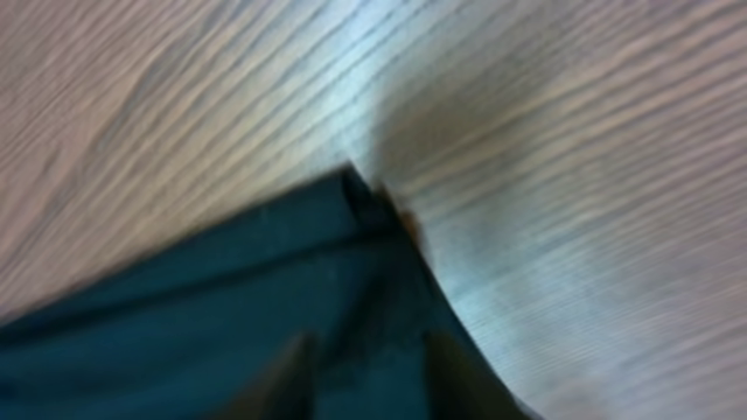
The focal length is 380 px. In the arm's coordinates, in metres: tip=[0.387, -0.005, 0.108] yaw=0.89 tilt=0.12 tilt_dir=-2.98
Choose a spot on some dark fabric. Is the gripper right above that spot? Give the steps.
Dark fabric: at (146, 349)
Going straight down, the gripper lands at: (390, 198)
Gap right in the picture ≈ -0.167 m
Gap up in the picture ≈ -0.117 m
Picture right, in the arm's axes = (cos(yaw), sin(yaw)) = (cos(0.89), sin(0.89)) = (0.629, 0.777)
Picture up, in the arm's axes = (-sin(yaw), cos(yaw)) = (-0.777, 0.629)
Move = gap right × picture right + gap up × picture up = -0.167 × (0.629, 0.777) + (-0.117) × (-0.777, 0.629) = (-0.014, -0.203) m
Goal = tip + move = (0.387, -0.005) + (-0.014, -0.203) = (0.373, -0.208) m
Distance to move = √((-0.014)² + (-0.203)²) = 0.203 m
Lined up (within 0.02 m)? 0.203 ≥ 0.02, so no
